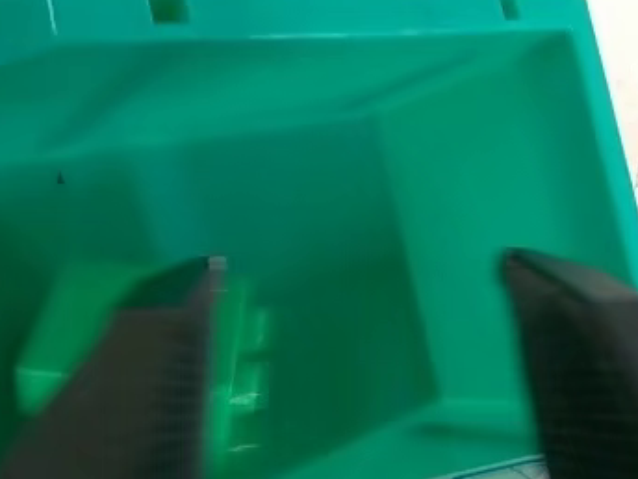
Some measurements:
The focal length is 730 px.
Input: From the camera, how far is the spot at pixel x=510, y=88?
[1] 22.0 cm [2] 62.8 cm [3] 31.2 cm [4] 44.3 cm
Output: [1] 22.0 cm
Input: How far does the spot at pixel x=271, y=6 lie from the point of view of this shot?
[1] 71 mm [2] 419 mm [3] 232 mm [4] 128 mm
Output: [4] 128 mm
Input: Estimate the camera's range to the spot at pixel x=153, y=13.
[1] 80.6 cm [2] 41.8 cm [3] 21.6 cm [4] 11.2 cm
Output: [4] 11.2 cm
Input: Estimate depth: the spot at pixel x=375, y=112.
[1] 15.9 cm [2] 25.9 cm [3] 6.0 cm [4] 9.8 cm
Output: [2] 25.9 cm
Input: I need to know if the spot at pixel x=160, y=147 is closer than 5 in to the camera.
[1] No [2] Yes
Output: [1] No
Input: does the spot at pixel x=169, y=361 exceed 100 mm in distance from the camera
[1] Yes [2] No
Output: [2] No
